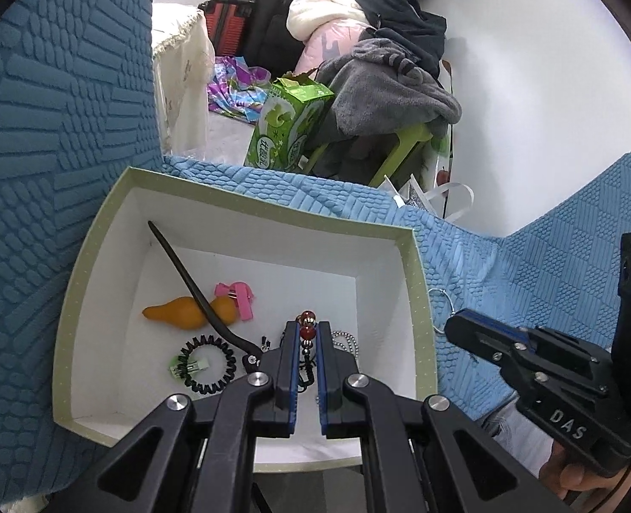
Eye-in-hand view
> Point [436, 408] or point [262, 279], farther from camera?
Point [262, 279].
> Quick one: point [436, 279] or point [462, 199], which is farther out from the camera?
Point [462, 199].
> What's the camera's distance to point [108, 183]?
6 inches.
